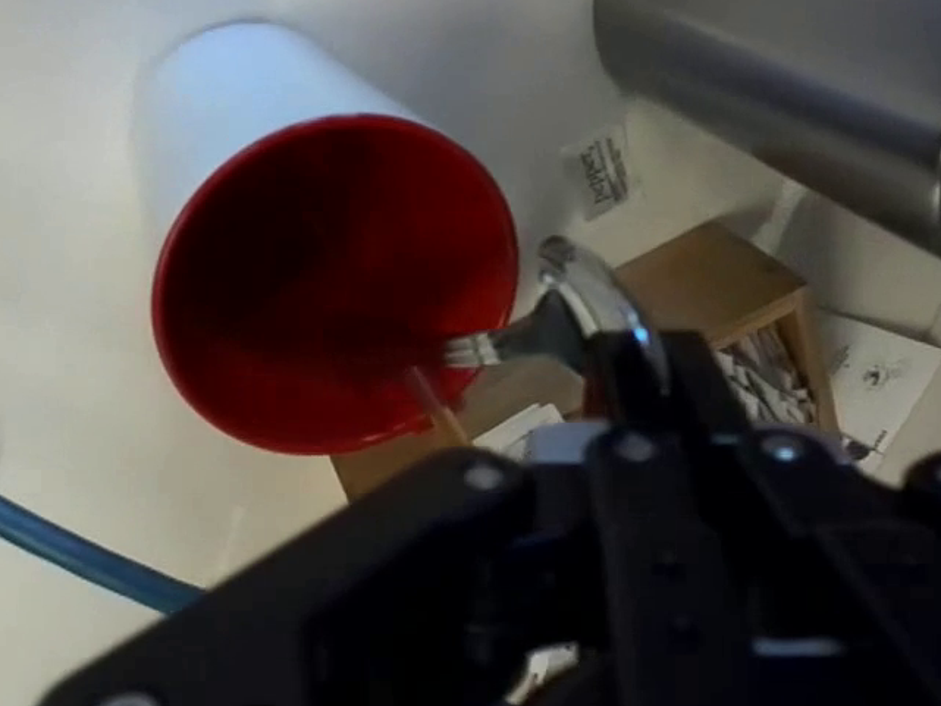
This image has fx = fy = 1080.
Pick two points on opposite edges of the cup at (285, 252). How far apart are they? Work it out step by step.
True size ~ 8.3 cm
Opposite edges: (182, 395), (395, 101)
Size in pixels = sqrt((395 - 182)**2 + (395 - 101)**2) = 363 px
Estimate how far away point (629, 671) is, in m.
0.084
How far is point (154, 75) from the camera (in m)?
0.329
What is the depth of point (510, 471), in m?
0.121
